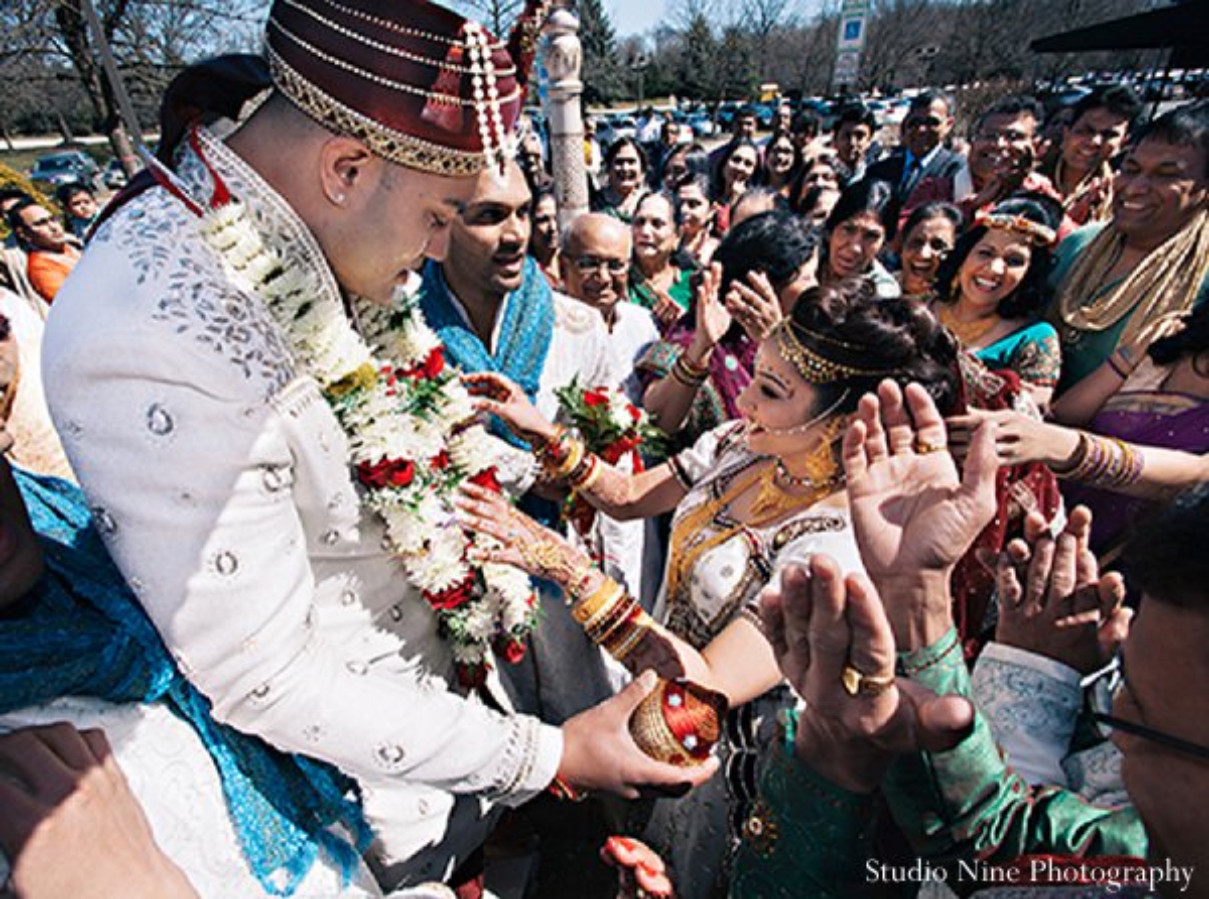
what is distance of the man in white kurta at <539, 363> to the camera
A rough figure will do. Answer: 1414 millimeters
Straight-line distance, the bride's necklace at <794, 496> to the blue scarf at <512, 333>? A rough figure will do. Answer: 592 millimeters
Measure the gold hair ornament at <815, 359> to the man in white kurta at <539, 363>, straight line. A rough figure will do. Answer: 529 millimeters
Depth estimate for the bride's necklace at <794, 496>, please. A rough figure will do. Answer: 1062 millimeters
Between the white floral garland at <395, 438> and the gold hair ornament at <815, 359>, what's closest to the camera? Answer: the white floral garland
